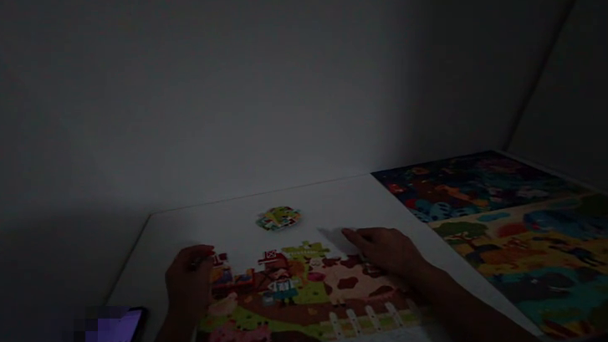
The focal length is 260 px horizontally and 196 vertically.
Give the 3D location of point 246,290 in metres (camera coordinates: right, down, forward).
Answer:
(-0.090, 0.246, 0.380)

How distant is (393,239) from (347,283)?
0.111m

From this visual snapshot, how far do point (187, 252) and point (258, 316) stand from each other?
15.8 centimetres

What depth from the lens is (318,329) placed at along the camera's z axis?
31.3cm

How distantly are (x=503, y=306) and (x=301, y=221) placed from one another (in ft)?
1.075

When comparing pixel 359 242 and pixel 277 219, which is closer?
pixel 359 242

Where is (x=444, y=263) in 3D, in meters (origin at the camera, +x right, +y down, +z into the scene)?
(0.209, 0.186, 0.397)

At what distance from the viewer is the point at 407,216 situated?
1.660ft

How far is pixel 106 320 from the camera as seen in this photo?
1.086 ft

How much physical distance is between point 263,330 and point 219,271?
4.98 inches

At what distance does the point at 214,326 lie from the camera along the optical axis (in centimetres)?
32.6

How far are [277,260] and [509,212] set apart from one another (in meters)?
0.428

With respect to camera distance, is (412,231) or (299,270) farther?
(412,231)

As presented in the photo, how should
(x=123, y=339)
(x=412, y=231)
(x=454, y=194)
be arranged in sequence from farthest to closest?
(x=454, y=194)
(x=412, y=231)
(x=123, y=339)

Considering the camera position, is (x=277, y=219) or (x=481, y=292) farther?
(x=277, y=219)

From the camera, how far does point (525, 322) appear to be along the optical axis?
1.000 feet

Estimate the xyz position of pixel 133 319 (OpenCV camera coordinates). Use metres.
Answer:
(-0.247, 0.285, 0.334)

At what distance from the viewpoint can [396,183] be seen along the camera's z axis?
0.622 m

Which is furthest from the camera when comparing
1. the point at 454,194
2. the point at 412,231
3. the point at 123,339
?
the point at 454,194

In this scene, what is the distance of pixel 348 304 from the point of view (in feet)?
1.121

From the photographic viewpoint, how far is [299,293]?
0.366m

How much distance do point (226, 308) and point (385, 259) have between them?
251 millimetres

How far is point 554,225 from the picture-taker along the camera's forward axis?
1.486 ft
